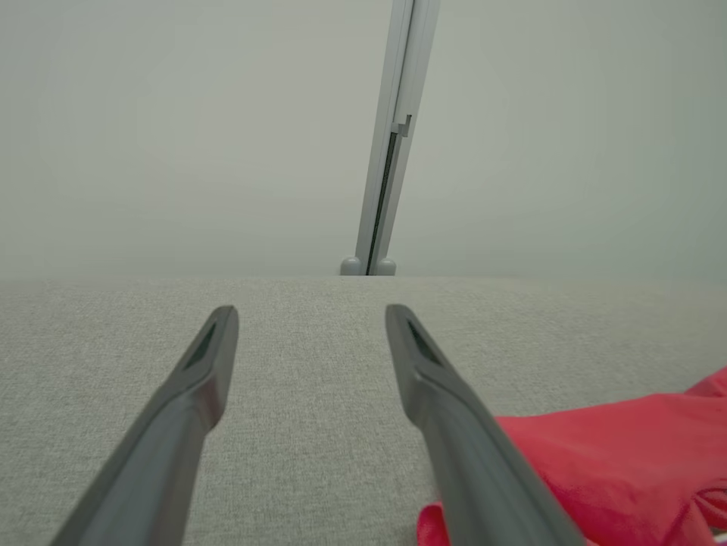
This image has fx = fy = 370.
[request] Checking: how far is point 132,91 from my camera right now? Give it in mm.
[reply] 538mm, roughly.
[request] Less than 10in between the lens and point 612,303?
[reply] no
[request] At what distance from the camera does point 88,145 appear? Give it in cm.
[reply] Depth: 55.5cm.
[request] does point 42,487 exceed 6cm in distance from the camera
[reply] yes
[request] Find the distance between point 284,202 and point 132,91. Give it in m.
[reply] About 0.294m.
